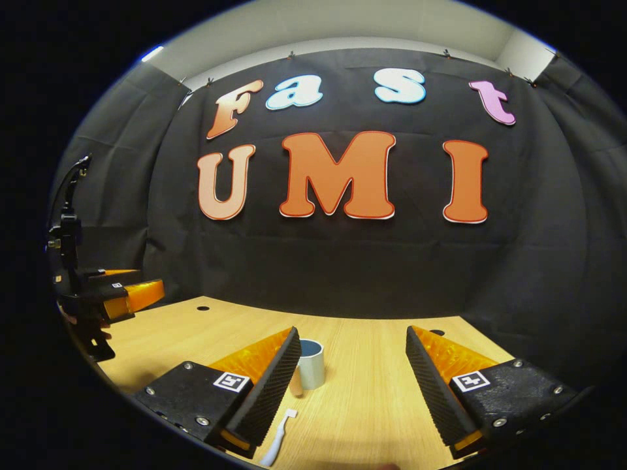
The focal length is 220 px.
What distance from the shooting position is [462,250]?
519 millimetres

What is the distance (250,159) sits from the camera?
0.686 m

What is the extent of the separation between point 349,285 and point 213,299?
0.581 m

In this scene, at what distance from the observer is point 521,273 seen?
0.447 meters

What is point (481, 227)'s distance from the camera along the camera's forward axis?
493 mm

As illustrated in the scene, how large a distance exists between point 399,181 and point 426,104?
33.6 centimetres

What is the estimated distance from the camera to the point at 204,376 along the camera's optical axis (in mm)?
65

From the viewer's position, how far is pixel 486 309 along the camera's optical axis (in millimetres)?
497

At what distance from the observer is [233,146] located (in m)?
0.711

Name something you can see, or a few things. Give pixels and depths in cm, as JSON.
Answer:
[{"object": "cup", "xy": [310, 364], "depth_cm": 29.1}]

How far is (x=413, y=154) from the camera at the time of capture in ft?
1.756

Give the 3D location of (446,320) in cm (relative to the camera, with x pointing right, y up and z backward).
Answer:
(42.4, -31.0, -54.6)

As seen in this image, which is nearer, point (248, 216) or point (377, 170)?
point (377, 170)

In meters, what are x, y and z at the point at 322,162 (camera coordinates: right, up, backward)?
(0.022, 0.244, -0.608)

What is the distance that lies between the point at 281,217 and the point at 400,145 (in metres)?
0.436

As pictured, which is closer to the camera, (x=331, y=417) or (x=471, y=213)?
(x=331, y=417)

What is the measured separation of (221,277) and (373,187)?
65.7 cm

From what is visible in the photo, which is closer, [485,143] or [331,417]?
[331,417]
